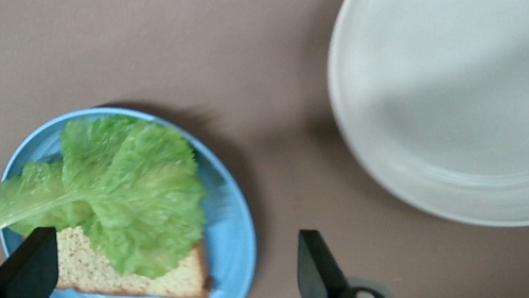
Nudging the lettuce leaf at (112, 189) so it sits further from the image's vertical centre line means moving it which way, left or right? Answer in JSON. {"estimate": "left"}
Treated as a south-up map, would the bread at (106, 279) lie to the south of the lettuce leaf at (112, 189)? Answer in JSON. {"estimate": "no"}
